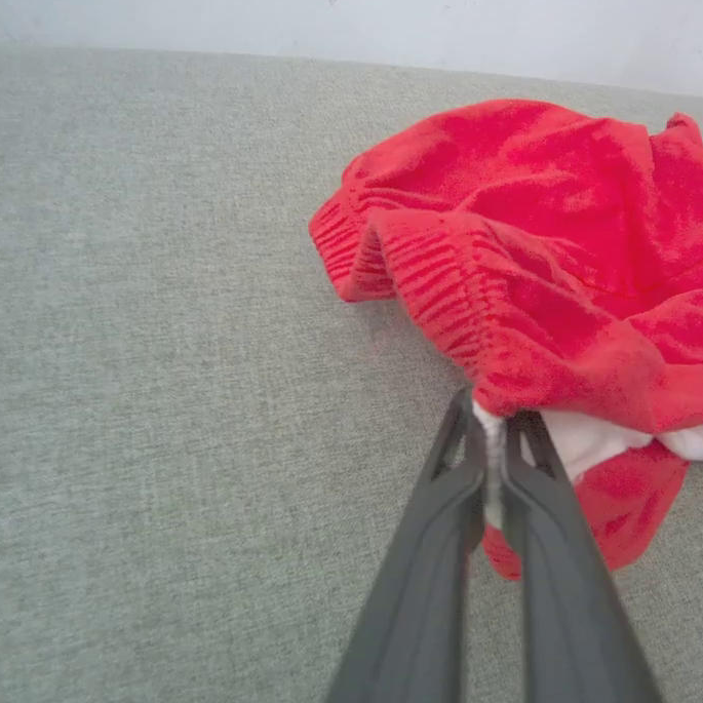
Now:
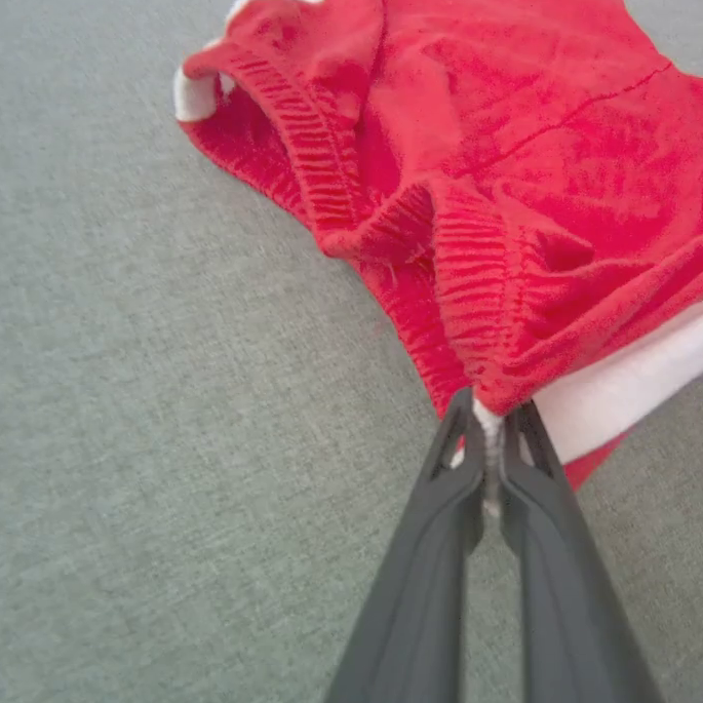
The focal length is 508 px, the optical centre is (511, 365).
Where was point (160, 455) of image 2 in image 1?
[297, 673]
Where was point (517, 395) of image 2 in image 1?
on the gripper
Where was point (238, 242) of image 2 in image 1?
[397, 434]
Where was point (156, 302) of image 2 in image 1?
[315, 492]
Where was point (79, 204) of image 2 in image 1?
[256, 363]
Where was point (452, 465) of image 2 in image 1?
on the gripper
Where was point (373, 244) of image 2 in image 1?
hidden
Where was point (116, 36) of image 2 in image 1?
[303, 164]
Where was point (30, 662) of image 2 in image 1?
out of view
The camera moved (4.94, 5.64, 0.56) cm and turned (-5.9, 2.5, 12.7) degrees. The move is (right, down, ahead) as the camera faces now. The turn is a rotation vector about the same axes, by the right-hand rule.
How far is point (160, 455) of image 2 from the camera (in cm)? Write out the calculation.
Match in image 1: (297, 673)
Lens distortion: small
Corrected for the turn = (297, 673) rotated by (5.9, -2.5, -12.7) degrees = (349, 649)
Shift in y = 649 - 455 = 194 px
Pixels from centre = 649 - 365 = 284 px
Depth = (focal length · move down - pixels from centre · move ahead) / shift = (508 · 5.64 - 284 · 0.56) / 194 = (2865.12 - 159.04) / 194 = 2706.08 / 194 = 13.9 cm
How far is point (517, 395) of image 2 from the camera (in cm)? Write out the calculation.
Match in image 1: it moves with the camera, so can't triangulate
Depth ≈ 9.7 cm
